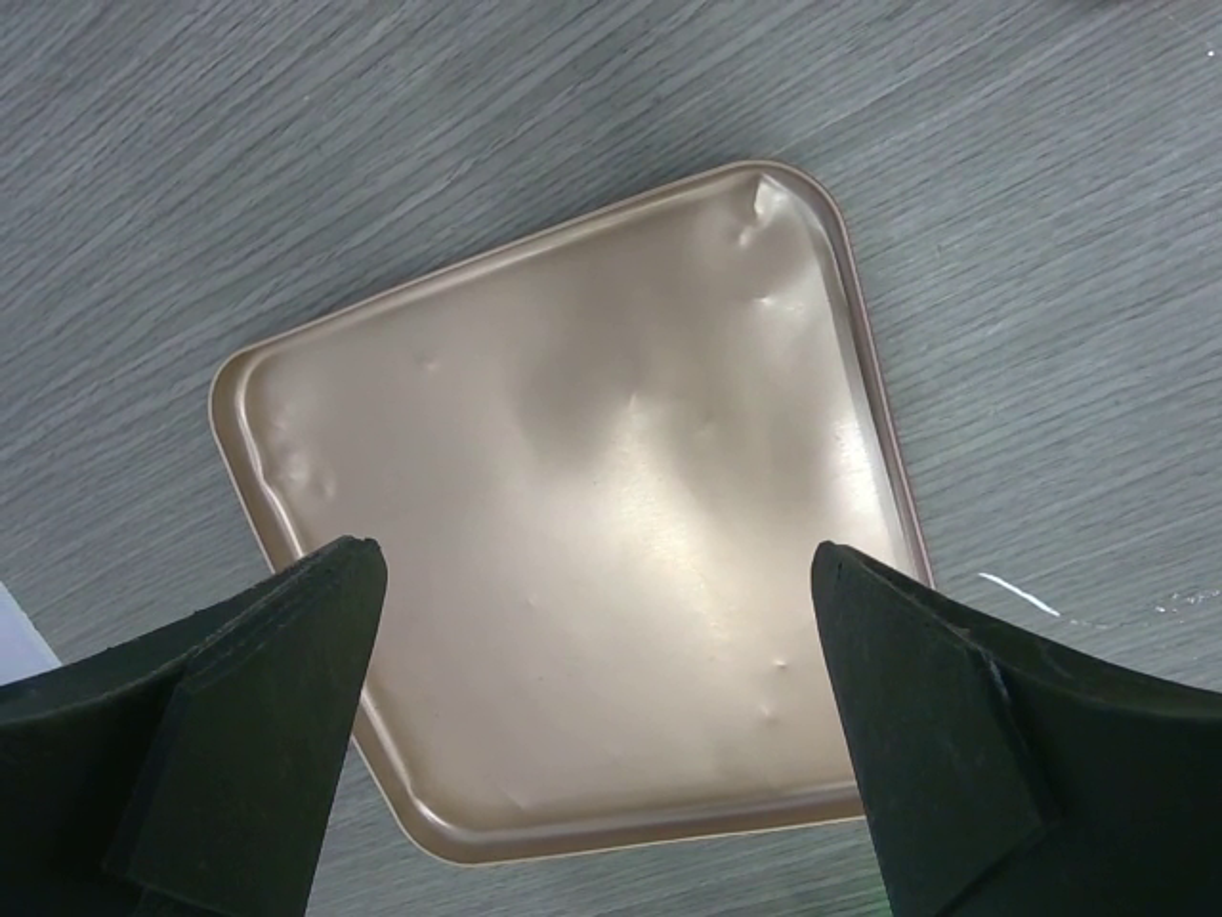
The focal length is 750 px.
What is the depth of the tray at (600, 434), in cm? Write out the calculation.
True span ≈ 19.0 cm
Edge pixels: (499, 249), (714, 832)
Span in the image = √((714 − 499)² + (832 − 249)²) = 621 px
Distance = focal length × true span / span in the image = 750 × 19.0 / 621 = 22.9 cm
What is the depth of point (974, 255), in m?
0.178
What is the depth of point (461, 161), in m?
0.194
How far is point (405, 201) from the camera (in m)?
0.200
